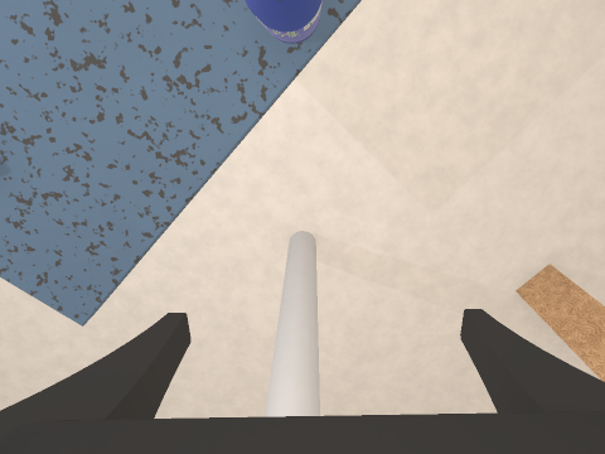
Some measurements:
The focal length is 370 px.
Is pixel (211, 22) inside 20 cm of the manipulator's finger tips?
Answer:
No.
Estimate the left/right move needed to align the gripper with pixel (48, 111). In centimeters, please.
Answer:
Left: 24.9 cm.
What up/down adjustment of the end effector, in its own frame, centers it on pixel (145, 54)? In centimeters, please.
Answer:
Up: 10.7 cm.
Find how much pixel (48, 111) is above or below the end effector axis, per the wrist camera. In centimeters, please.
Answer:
Up: 6.1 cm.
